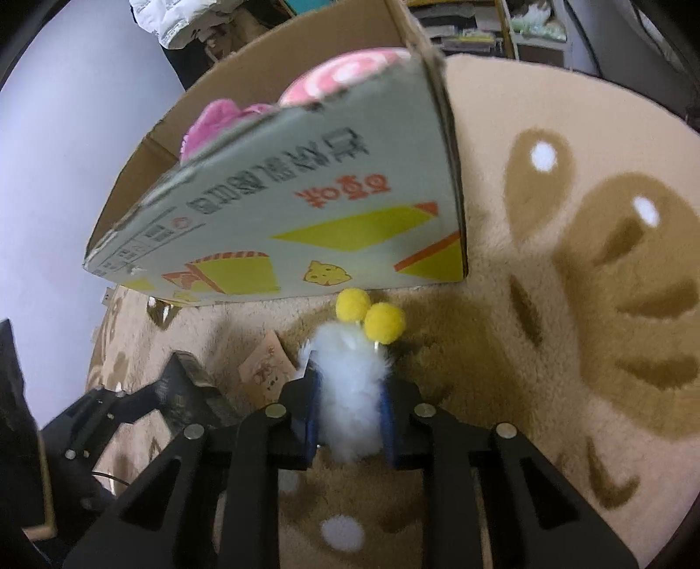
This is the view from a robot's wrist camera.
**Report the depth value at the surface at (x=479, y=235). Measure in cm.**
About 12.7 cm

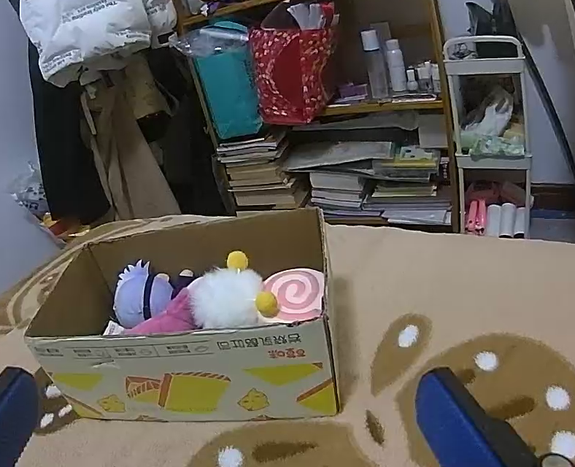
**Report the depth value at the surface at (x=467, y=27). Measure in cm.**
About 112.1 cm

